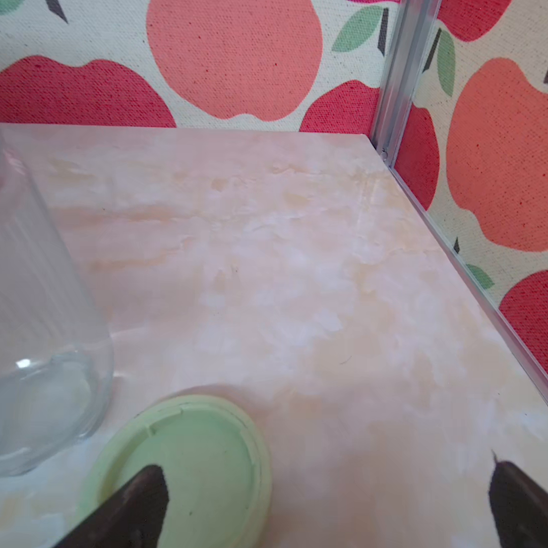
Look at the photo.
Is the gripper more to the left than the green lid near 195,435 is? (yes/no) No.
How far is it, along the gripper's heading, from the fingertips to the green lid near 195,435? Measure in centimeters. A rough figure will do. Approx. 6 cm.
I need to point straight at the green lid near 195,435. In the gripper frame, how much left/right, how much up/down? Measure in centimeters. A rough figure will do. Left: 6 cm, then down: 5 cm.
